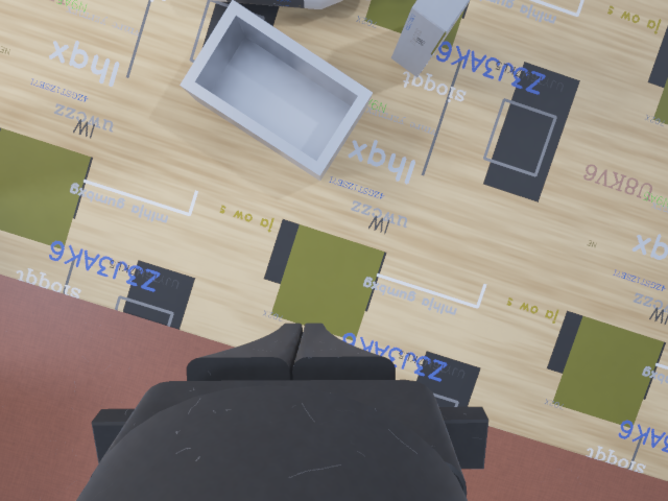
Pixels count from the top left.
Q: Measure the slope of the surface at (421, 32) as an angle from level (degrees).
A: 90
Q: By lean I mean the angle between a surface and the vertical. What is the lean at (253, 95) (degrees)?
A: 90
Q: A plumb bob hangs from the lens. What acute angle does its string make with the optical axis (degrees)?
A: 4
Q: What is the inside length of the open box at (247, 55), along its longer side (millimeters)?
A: 113
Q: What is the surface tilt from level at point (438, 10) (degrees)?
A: 0
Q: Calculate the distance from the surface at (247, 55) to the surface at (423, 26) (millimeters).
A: 159
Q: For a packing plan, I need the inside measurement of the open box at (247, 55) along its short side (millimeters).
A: 61
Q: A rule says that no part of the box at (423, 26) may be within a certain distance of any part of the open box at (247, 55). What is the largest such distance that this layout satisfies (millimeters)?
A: 48
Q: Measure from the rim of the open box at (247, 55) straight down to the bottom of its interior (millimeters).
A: 43
